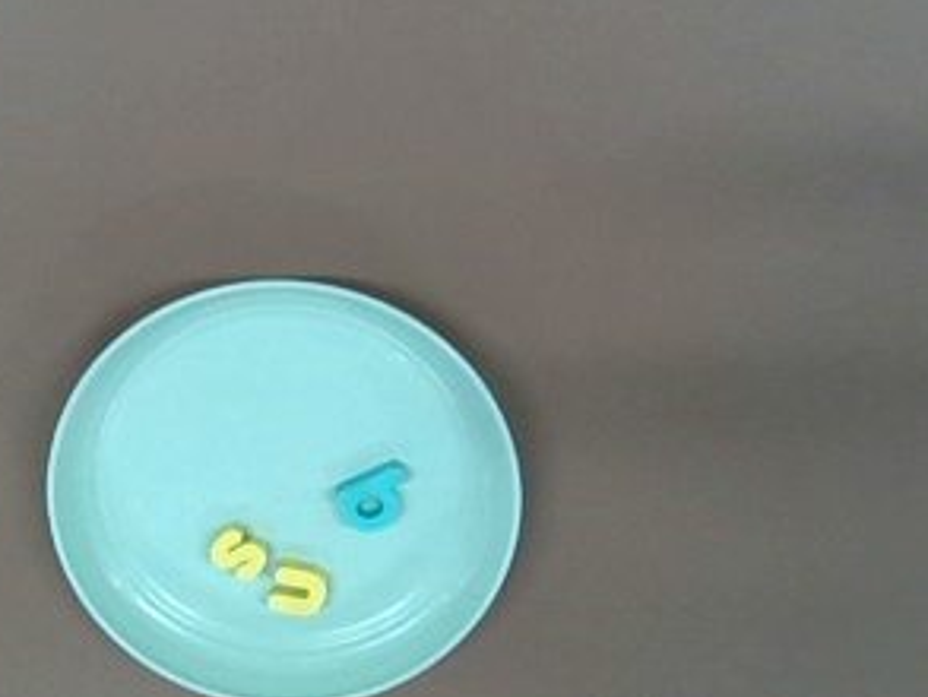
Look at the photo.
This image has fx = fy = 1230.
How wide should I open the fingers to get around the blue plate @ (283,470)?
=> 19.7 cm.
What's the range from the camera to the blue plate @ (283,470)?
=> 53.0 cm.
